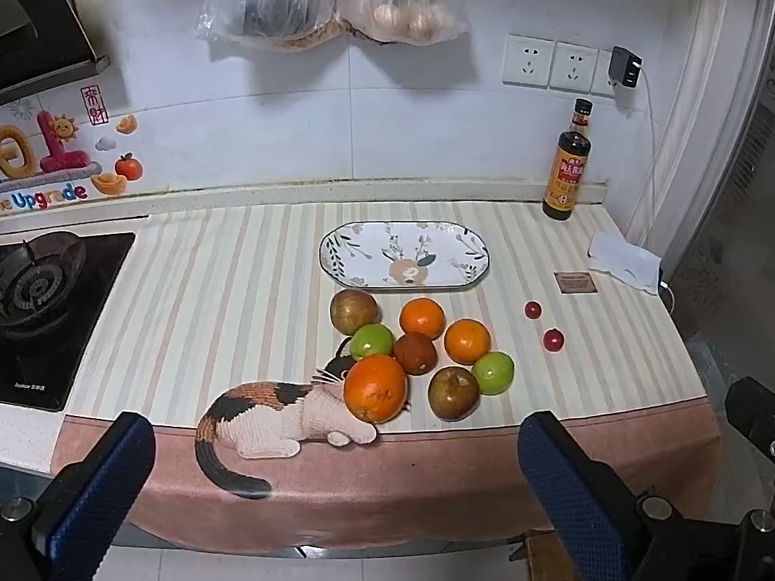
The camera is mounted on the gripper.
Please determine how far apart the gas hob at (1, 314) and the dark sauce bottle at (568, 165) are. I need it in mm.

1055mm.

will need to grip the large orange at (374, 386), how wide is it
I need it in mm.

74mm.

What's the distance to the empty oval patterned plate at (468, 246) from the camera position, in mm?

707mm.

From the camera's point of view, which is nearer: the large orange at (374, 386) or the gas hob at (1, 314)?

The large orange.

